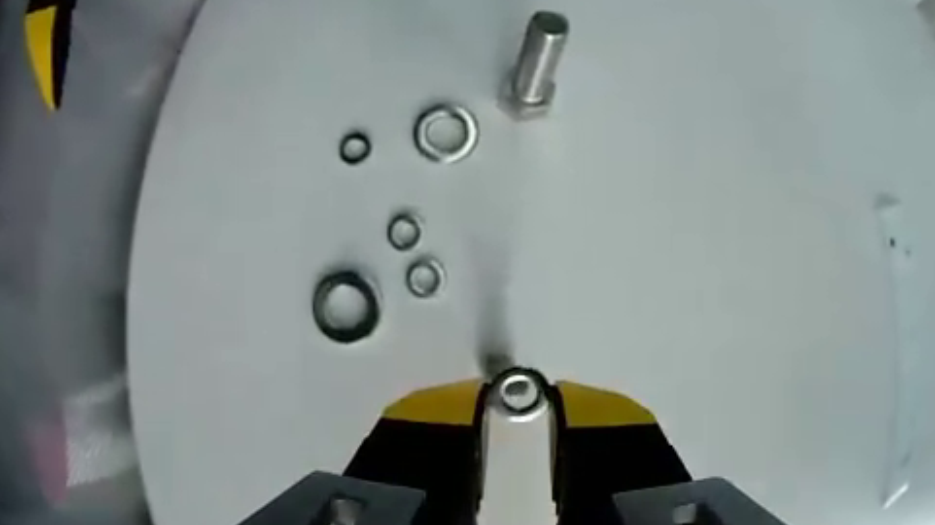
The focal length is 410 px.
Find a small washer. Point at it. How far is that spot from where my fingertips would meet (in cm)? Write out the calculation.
Where the fingertips would meet: pixel (512, 392), depth ≈ 12.5 cm
Small washer: pixel (440, 113), depth ≈ 22.3 cm
Forward = object depth − fingertip depth = 22.3 − 12.5 = 9.8 cm
Right of the fingertips ≈ -3.7 cm
Down from the fingertips ≈ -11.2 cm
Total distance = √(forward² + right² + down²) = √(9.8² + (-3.7)² + (-11.2)²) = 15.3 cm
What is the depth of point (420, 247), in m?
0.201
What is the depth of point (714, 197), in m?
0.229
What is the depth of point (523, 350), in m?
0.191
